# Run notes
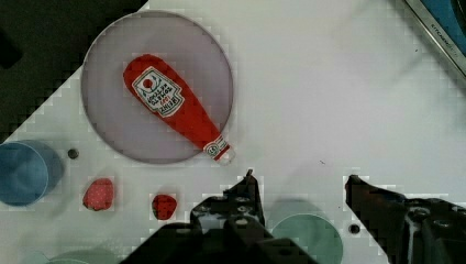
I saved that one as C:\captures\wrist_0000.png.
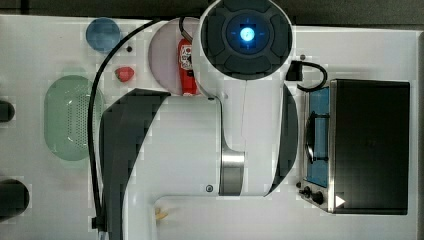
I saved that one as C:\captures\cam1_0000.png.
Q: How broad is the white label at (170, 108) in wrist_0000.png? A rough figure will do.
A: Close to 72 mm.
